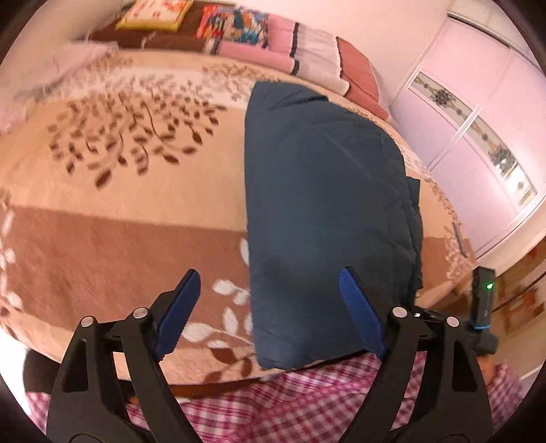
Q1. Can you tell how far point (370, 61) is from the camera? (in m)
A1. It's roughly 1.246 meters from the lens.

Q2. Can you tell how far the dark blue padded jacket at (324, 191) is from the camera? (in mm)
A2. Depth: 176 millimeters.

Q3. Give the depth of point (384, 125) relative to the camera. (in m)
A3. It's roughly 0.984 meters from the lens.

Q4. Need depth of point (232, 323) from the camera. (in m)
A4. Looks like 0.186 meters.

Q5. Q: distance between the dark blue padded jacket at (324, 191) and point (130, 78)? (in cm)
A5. I'd say 57.1 centimeters.

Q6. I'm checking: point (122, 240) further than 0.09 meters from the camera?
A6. Yes

